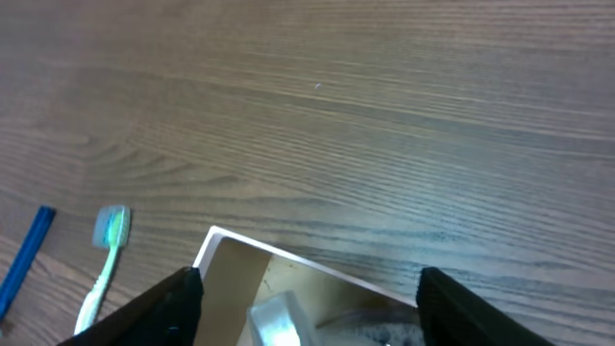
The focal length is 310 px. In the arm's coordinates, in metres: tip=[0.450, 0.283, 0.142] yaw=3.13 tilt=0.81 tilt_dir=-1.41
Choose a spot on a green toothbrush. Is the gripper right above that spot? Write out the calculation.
Green toothbrush: pixel (111, 227)
Going straight down, the gripper lands at: (304, 286)
Gap right in the picture ≈ -0.201 m
Gap up in the picture ≈ 0.051 m
Picture right, in the arm's axes = (cos(yaw), sin(yaw)) = (cos(3.13), sin(3.13)) = (-1.000, 0.012)
Picture up, in the arm's axes = (-sin(yaw), cos(yaw)) = (-0.012, -1.000)
Move = gap right × picture right + gap up × picture up = -0.201 × (-1.000, 0.012) + 0.051 × (-0.012, -1.000) = (0.200, -0.053) m
Goal = tip + move = (0.450, 0.283) + (0.200, -0.053) = (0.650, 0.230) m
Distance to move = √(0.200² + (-0.053)²) = 0.207 m
Lined up (within 0.02 m)? 0.207 ≥ 0.02, so no
